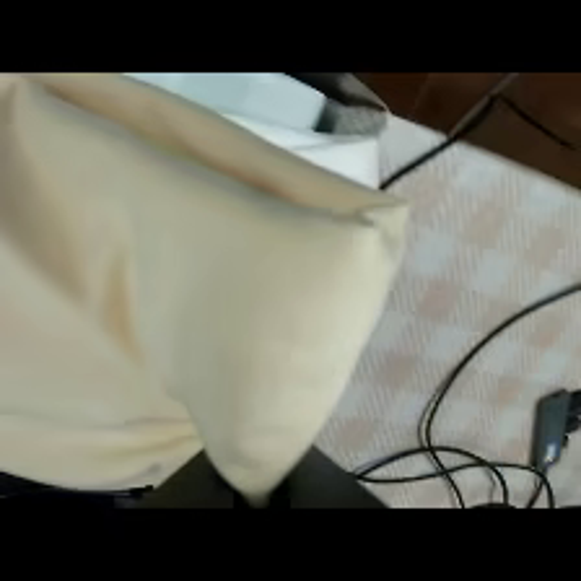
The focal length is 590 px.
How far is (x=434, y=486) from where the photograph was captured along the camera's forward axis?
64.0 centimetres

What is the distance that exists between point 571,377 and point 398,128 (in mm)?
381

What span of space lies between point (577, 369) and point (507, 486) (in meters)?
0.160

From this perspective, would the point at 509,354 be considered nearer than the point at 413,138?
No

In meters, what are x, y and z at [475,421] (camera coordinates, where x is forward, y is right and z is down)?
(0.614, 0.231, 0.101)

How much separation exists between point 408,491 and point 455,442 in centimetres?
7.1

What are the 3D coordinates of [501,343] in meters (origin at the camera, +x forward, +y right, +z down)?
(0.572, 0.240, 0.020)

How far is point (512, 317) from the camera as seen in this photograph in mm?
561

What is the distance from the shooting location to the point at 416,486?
2.056 feet

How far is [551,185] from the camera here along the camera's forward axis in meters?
0.503

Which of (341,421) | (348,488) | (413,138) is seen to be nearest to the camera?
(348,488)

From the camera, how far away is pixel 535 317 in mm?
571

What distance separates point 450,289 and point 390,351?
0.242 feet

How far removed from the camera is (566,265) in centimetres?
55.5

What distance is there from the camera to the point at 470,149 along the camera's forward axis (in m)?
0.454

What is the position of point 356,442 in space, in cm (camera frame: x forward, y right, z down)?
(56.0, 9.8, 11.2)

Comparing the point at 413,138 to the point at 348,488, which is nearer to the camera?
the point at 348,488

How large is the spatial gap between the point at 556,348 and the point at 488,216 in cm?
19.9

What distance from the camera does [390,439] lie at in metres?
0.577

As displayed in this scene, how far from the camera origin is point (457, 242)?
491 millimetres

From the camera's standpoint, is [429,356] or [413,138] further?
[429,356]

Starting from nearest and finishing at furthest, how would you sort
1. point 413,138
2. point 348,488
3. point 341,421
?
point 348,488 < point 413,138 < point 341,421

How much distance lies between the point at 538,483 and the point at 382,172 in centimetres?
48.6
